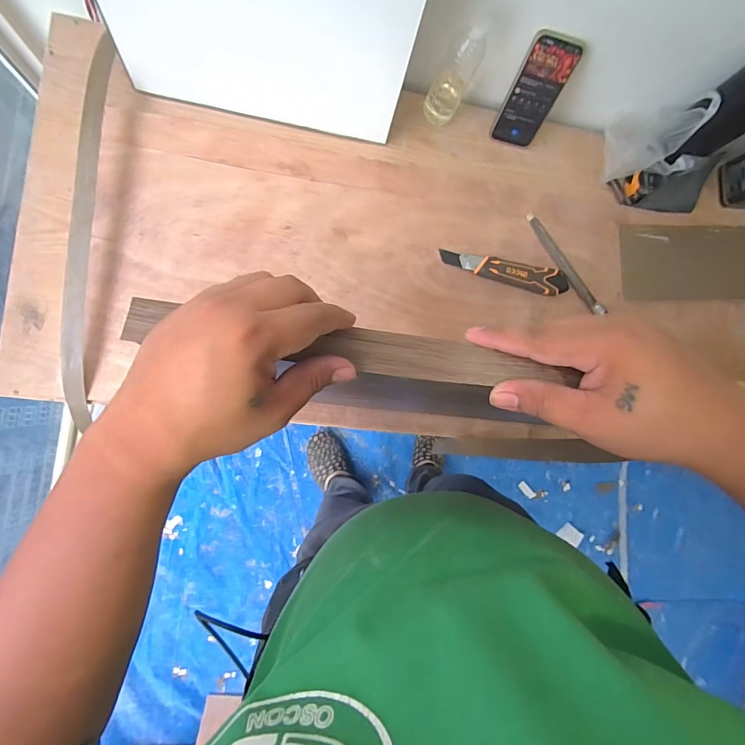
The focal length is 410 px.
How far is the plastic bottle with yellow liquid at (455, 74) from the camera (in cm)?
65.2
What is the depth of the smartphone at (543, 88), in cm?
68.0
